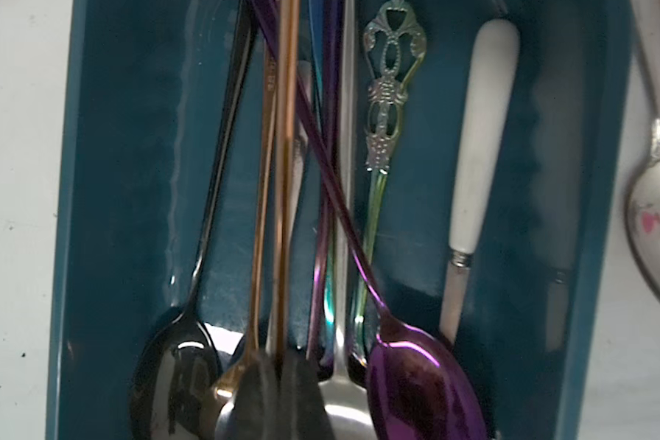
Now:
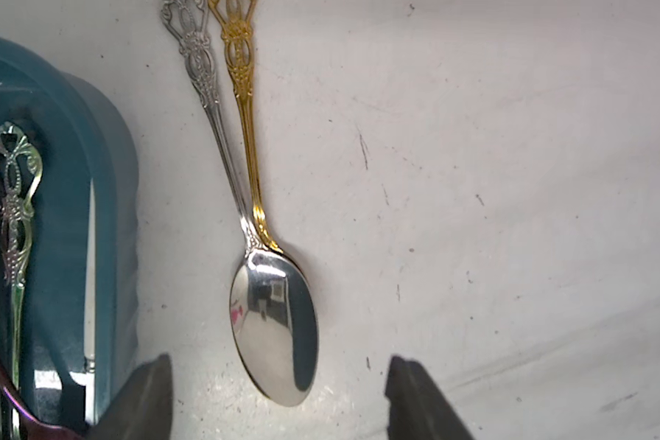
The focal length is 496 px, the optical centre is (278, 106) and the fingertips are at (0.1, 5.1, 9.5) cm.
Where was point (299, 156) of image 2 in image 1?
out of view
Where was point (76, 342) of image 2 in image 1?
[433, 238]
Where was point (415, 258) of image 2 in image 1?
out of view
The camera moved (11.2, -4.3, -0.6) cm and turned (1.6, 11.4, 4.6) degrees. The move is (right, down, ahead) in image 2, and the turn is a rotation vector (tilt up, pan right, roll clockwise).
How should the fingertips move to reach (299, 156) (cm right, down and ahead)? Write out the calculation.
In image 1: out of view, so can't triangulate
Depth by eye ≈ 21.0 cm
Right of the camera = (x - centre x) × depth / focal length = (299 - 278) × 21.0 / 496 = 0.9 cm
Down from the camera = (y - centre y) × depth / focal length = (156 - 106) × 21.0 / 496 = 2.1 cm
From the fingertips = (right, down, depth) - fingertips = (0.9, 2.1, 21.0) - (0.1, 5.1, 9.5) = (0.8, -3.0, 11.5) cm
Between the fingers? no
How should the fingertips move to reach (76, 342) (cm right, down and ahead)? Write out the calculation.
In image 1: (433, 238)
Lens distortion: small
With the camera's turn undone = (433, 238) rotated by (-1.6, -11.4, -4.6) degrees = (341, 238)
Shift in x = 341 - 76 = 265 px
Pixels from centre = 341 - 278 = 63 px
Depth = (focal length × move right - pixels from centre × move ahead) / shift = (496 × 11.2 - 63 × (-0.6)) / 265 = (5555.2 - (-37.8)) / 265 = 5593 / 265 = 21.1 cm
Right of the camera ≈ -8.6 cm
Down from the camera ≈ 9.4 cm
From the fingertips = (right, down, depth) - fingertips = (-8.6, 9.4, 21.1) - (0.1, 5.1, 9.5) = (-8.7, 4.3, 11.6) cm
Between the fingers? no
